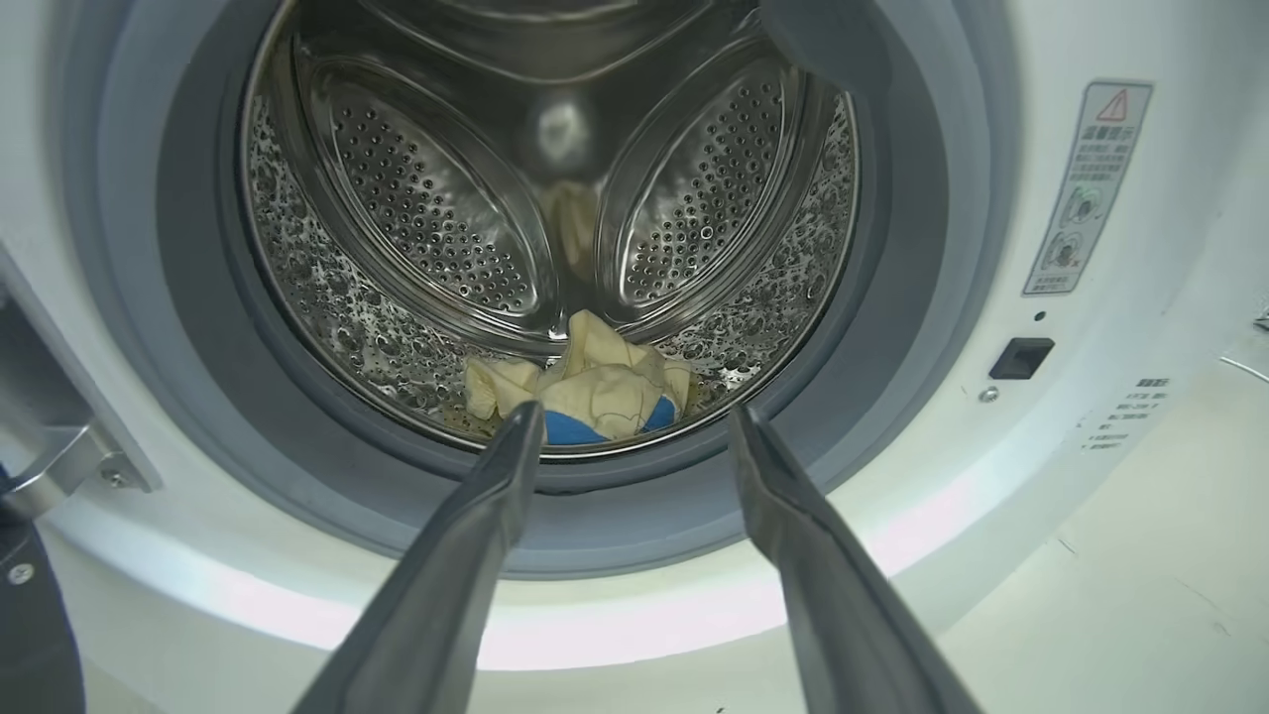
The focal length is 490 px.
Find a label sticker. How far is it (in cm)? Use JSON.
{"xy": [1112, 112], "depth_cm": 15.4}
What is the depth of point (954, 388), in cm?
22.7
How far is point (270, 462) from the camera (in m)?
0.21
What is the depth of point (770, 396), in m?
0.28
